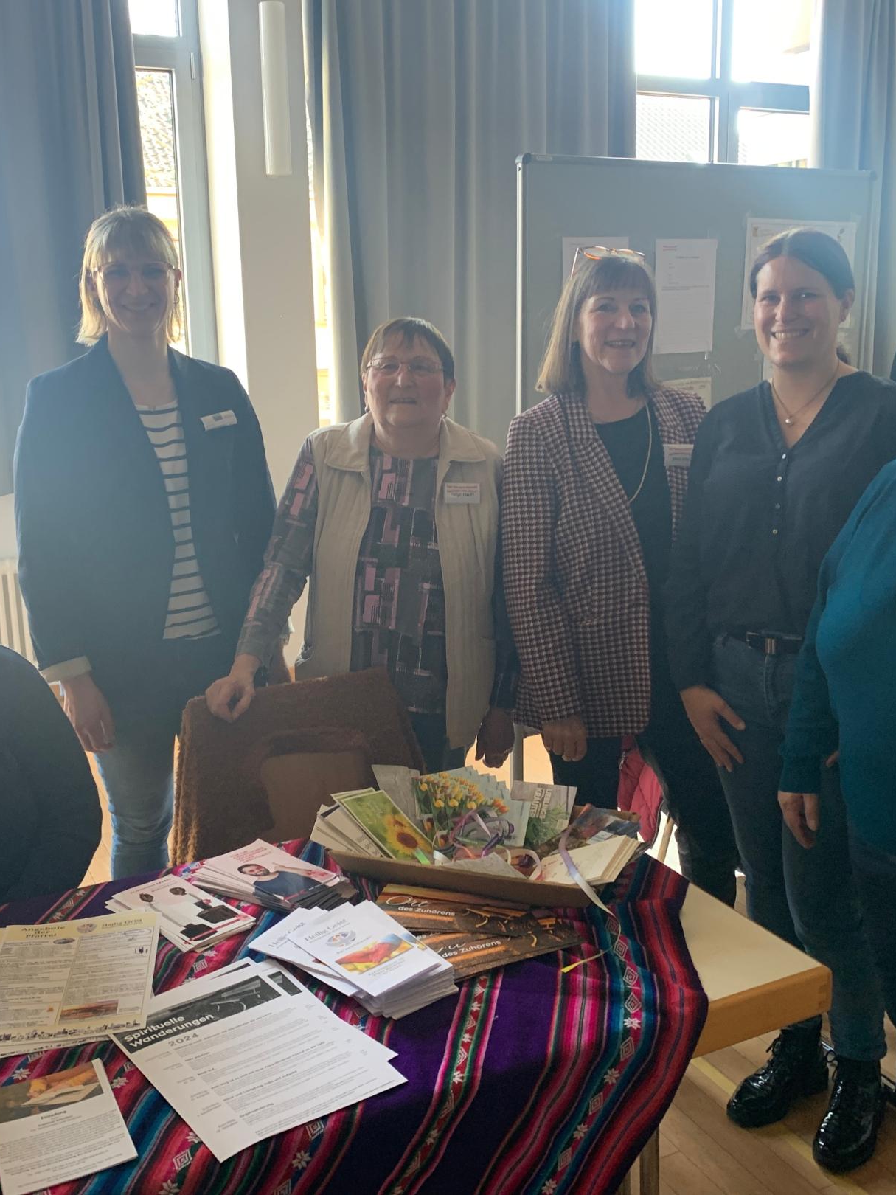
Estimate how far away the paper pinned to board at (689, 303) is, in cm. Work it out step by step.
Endpoints: (686, 238), (685, 353)
Actual size: about 31.6 cm
Size in the image = sqrt((686 - 685)^2 + (353 - 238)^2) = 115 px
Focal length: about 1100 px
Distance = focal length * actual size / size in the image = 1100 * 31.6 / 115 = 302.3 cm
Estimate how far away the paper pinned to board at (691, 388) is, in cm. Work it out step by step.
Endpoints: (665, 380), (712, 405)
Actual size: about 14.9 cm
Size in the image = sqrt((712 - 665)^2 + (405 - 380)^2) = 53 px
Distance = focal length * actual size / size in the image = 1100 * 14.9 / 53 = 309.2 cm
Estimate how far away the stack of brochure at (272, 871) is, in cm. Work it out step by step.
Endpoints: (208, 859), (355, 899)
Actual size: about 18.9 cm
Size in the image = sqrt((355 - 208)^2 + (899 - 859)^2) = 152 px
Distance = focal length * actual size / size in the image = 1100 * 18.9 / 152 = 136.8 cm
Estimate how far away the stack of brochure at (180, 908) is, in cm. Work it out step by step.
Endpoints: (106, 903), (255, 922)
Actual size: about 17.8 cm
Size in the image = sqrt((255 - 106)^2 + (922 - 903)^2) = 150 px
Distance = focal length * actual size / size in the image = 1100 * 17.8 / 150 = 130.5 cm
